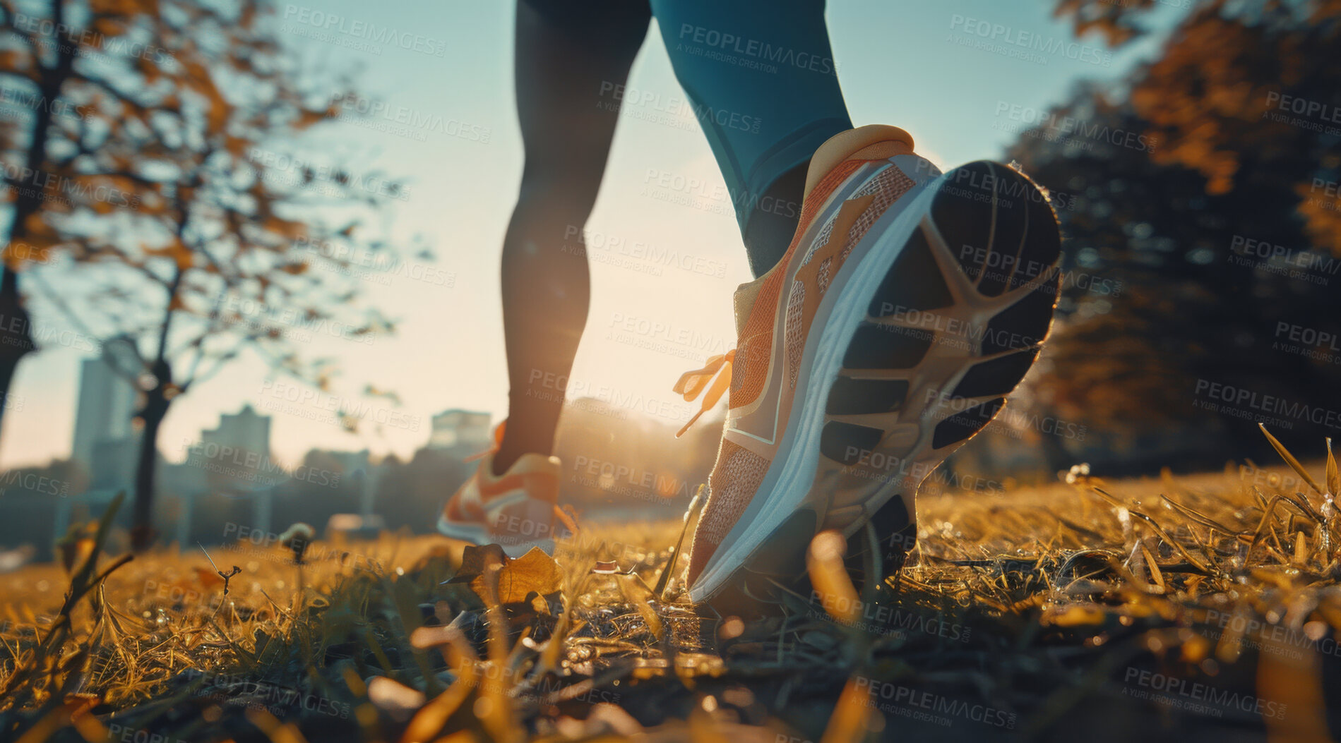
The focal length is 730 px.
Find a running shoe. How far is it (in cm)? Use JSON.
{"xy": [868, 353], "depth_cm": 33.8}
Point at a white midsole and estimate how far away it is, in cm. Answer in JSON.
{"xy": [818, 391], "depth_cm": 36.2}
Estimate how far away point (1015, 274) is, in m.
0.334
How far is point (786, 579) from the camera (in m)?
0.355
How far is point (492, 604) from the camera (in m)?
0.334
